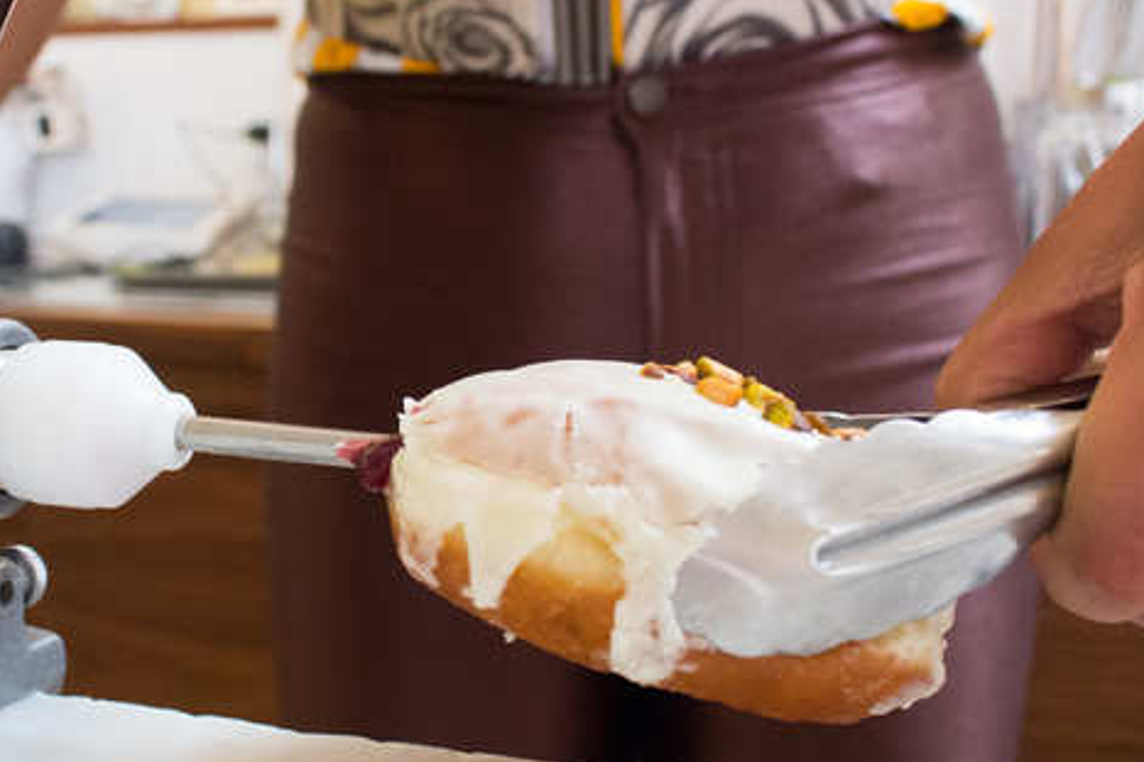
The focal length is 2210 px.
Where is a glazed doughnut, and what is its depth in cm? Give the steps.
Position in the image: (620, 528)
Edge pixels: (405, 415), (939, 684)
Apparent size = √((939 − 405)² + (684 − 415)²) = 598 px
Real size ≈ 9.6 cm
Depth = focal length × real size ÷ apparent size = 2210 × 9.6 ÷ 598 = 35.5 cm
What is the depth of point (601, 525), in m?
0.349
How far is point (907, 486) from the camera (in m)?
0.339
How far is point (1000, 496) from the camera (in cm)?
34.6
